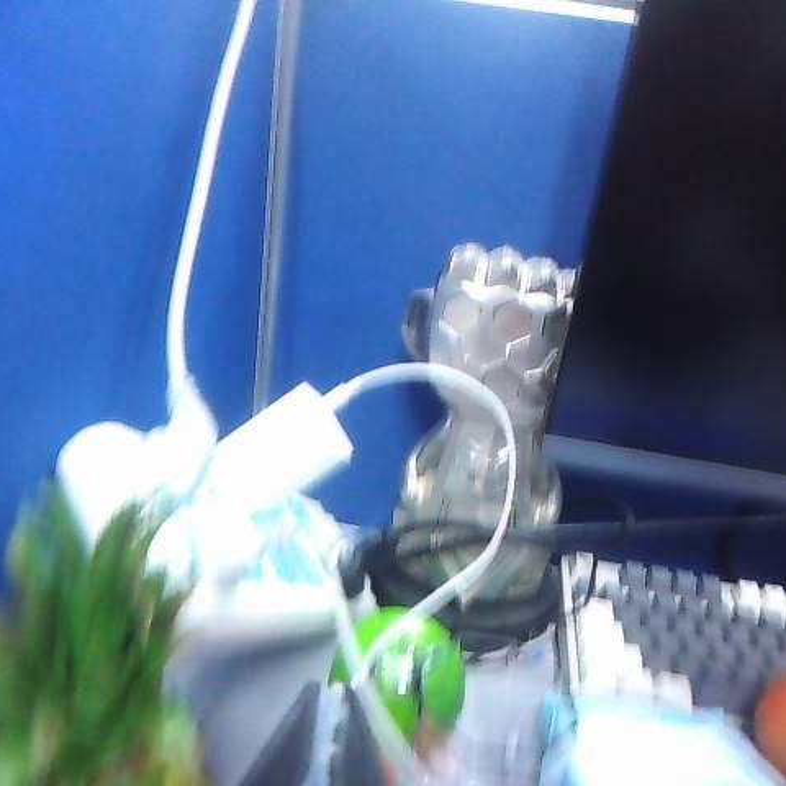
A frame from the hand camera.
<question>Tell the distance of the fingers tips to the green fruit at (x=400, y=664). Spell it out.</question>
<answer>thirty-five centimetres</answer>
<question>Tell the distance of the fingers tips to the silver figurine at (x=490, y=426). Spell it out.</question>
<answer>forty-two centimetres</answer>
